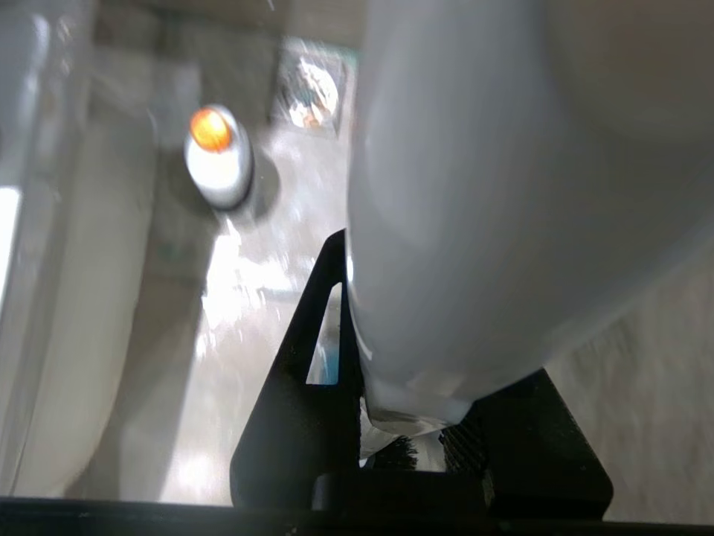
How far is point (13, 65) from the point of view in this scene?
0.774 ft

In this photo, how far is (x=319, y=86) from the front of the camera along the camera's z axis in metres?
0.74

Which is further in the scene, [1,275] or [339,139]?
[339,139]

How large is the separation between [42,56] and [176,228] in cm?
45.4

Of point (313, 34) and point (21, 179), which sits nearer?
point (21, 179)

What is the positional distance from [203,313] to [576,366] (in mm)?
537

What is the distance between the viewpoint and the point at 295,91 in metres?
0.73

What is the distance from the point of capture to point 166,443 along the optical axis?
25.22 inches

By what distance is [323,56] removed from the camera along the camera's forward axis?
0.75m

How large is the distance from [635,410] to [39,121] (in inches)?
29.83

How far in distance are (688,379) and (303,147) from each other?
66.0 cm

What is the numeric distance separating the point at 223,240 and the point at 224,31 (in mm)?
326

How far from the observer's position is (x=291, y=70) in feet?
2.42

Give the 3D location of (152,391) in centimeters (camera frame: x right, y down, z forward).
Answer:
(-28.0, 17.0, 64.8)

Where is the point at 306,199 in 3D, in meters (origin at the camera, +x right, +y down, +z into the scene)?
(-0.076, -0.102, 0.717)

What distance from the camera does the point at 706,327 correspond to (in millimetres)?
711

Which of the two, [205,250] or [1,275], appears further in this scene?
[205,250]

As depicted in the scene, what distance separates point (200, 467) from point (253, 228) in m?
0.34

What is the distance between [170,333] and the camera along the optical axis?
66.4cm

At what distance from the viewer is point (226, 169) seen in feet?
1.46

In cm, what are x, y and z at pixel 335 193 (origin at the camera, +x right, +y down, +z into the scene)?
(-3.4, -11.1, 72.0)
